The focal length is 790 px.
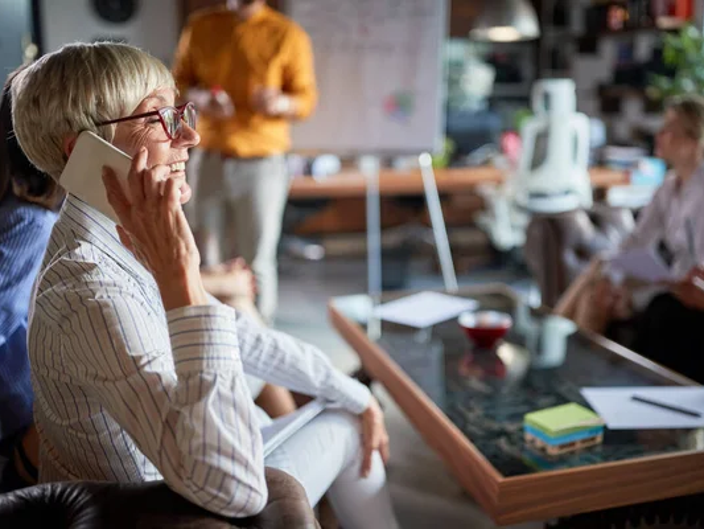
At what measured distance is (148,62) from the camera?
1122mm

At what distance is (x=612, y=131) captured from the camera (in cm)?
569

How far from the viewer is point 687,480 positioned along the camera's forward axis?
141 cm

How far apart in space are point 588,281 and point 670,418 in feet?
3.76

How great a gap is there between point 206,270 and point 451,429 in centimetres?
113

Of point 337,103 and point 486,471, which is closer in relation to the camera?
point 486,471

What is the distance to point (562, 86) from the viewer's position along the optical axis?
154 inches

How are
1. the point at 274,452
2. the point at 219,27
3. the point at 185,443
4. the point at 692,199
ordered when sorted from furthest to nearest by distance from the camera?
the point at 219,27, the point at 692,199, the point at 274,452, the point at 185,443

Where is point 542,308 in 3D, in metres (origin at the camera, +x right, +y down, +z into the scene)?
(0.59, 0.14, 2.47)

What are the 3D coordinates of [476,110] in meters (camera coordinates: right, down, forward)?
(0.97, -1.20, 6.19)

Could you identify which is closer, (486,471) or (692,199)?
(486,471)

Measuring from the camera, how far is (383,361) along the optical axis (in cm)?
200

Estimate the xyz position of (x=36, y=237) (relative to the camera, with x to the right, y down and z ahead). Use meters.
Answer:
(-0.57, -0.05, 1.45)

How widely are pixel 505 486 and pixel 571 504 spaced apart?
13cm

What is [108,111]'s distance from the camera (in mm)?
1083

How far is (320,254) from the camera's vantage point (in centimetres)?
537

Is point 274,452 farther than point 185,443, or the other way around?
point 274,452

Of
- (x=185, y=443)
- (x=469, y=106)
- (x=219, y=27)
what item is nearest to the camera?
(x=185, y=443)

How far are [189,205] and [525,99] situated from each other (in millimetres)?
3566

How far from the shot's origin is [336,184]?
14.4ft

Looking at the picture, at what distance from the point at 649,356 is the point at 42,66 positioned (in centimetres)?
193

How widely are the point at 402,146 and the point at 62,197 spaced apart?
2.56 m

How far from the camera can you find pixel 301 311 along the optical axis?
4.18 metres
